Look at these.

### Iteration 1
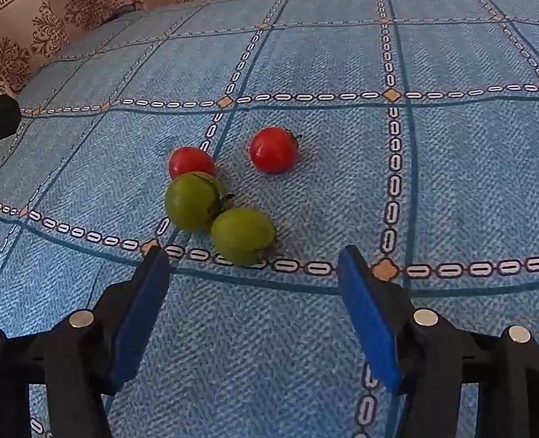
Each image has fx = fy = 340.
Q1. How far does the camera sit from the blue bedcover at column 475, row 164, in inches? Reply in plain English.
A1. The estimated depth of the blue bedcover at column 475, row 164 from the camera is 6.5 inches.

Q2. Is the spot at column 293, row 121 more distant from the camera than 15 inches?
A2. No.

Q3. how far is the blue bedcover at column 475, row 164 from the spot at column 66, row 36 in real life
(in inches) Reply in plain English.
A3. The actual distance between the spot at column 66, row 36 and the blue bedcover at column 475, row 164 is close to 24.4 inches.


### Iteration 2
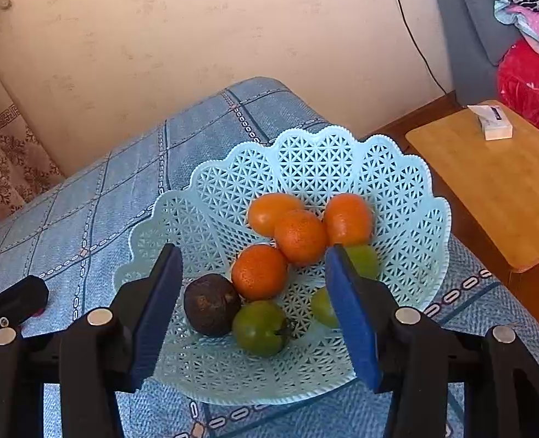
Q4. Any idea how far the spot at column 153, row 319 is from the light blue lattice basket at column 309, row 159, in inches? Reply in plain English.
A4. The estimated distance from the light blue lattice basket at column 309, row 159 to the spot at column 153, row 319 is 8.3 inches.

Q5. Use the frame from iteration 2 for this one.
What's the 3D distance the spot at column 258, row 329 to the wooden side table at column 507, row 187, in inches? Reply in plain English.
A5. Measured in 3D, the distance from the spot at column 258, row 329 to the wooden side table at column 507, row 187 is 31.0 inches.

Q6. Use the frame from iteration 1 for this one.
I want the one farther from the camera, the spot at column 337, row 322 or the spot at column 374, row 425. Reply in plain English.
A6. Given the spot at column 337, row 322 and the spot at column 374, row 425, the farther one from the lens is the spot at column 337, row 322.


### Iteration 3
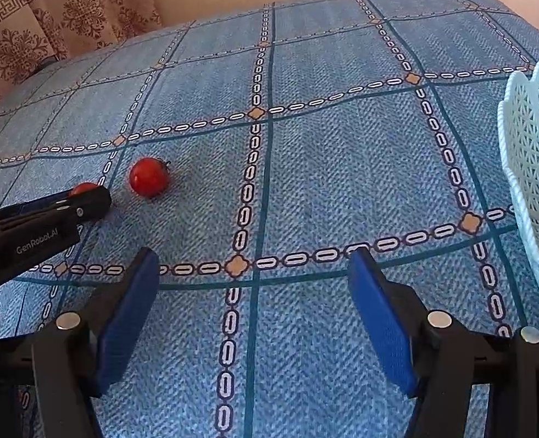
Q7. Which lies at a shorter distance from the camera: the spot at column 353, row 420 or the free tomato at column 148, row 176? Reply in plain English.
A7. The nearer to the camera, of the spot at column 353, row 420 and the free tomato at column 148, row 176, is the spot at column 353, row 420.

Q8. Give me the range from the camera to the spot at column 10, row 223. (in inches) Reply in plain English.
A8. The scene depth at the spot at column 10, row 223 is 4.8 inches.


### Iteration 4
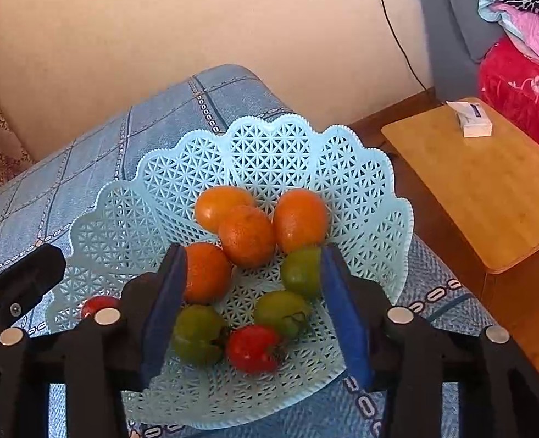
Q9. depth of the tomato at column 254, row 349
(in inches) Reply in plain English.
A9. In camera coordinates, the tomato at column 254, row 349 has a depth of 5.9 inches.

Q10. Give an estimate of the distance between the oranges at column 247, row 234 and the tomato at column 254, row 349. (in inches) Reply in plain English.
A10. From the oranges at column 247, row 234 to the tomato at column 254, row 349 it is 2.7 inches.

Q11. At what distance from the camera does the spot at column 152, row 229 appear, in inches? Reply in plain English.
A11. Looking through the camera, the spot at column 152, row 229 is about 9.8 inches away.

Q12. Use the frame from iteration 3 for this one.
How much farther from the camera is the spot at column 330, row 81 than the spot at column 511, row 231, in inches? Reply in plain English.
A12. The additional distance from the camera to the spot at column 330, row 81, beyond the spot at column 511, row 231, is 4.4 inches.

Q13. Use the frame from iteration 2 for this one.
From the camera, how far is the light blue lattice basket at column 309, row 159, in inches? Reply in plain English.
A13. The estimated depth of the light blue lattice basket at column 309, row 159 from the camera is 10.8 inches.

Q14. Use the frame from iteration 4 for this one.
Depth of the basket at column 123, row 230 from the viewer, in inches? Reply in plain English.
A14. The estimated depth of the basket at column 123, row 230 from the camera is 9.4 inches.

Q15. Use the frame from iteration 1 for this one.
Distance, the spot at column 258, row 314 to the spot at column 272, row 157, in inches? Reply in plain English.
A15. Straight-line distance, the spot at column 258, row 314 to the spot at column 272, row 157: 3.4 inches.

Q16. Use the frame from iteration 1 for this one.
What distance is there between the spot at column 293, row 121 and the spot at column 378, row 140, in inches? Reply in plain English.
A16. Between the spot at column 293, row 121 and the spot at column 378, row 140, the distance is 2.4 inches.

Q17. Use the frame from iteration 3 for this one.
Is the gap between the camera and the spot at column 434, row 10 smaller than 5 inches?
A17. No.

